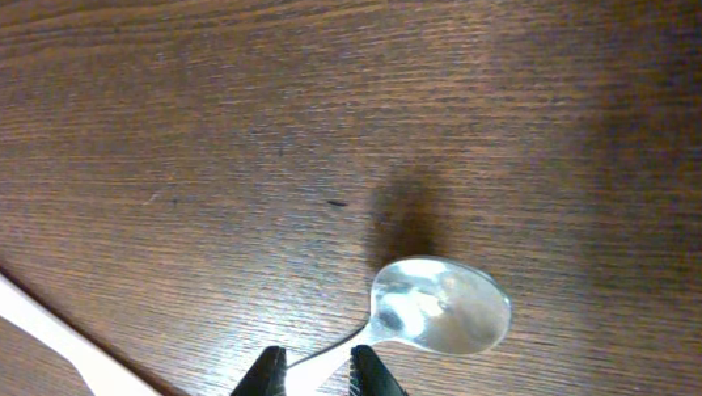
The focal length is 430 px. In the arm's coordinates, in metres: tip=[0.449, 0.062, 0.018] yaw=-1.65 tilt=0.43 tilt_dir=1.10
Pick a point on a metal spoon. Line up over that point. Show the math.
Metal spoon: at (442, 306)
Where the gripper would land: (351, 320)
Offset right in the picture ≈ 0.023 m
Offset up in the picture ≈ 0.013 m
Picture right, in the arm's axes = (cos(yaw), sin(yaw)) = (cos(-1.65), sin(-1.65)) = (-0.079, -0.997)
Picture up, in the arm's axes = (-sin(yaw), cos(yaw)) = (0.997, -0.079)
Move = offset right · picture right + offset up · picture up = 0.023 · (-0.079, -0.997) + 0.013 · (0.997, -0.079) = (0.011, -0.024) m
Target = tip + move = (0.449, 0.062) + (0.011, -0.024) = (0.460, 0.038) m
Length of the move = √(0.011² + (-0.024)²) = 0.026 m
Lined up to begin with (within 0.02 m)? 0.026 ≥ 0.02, so no
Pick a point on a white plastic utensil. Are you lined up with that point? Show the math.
White plastic utensil: at (33, 323)
Where the gripper would land: (351, 320)
Offset right in the picture ≈ -0.132 m
Offset up in the picture ≈ -0.031 m
Picture right, in the arm's axes = (cos(yaw), sin(yaw)) = (cos(-1.65), sin(-1.65)) = (-0.079, -0.997)
Picture up, in the arm's axes = (-sin(yaw), cos(yaw)) = (0.997, -0.079)
Move = offset right · picture right + offset up · picture up = -0.132 · (-0.079, -0.997) + (-0.031) · (0.997, -0.079) = (-0.020, 0.134) m
Target = tip + move = (0.449, 0.062) + (-0.020, 0.134) = (0.429, 0.196) m
Length of the move = √((-0.020)² + 0.134²) = 0.135 m
Lined up (within 0.02 m)? 0.135 ≥ 0.02, so no
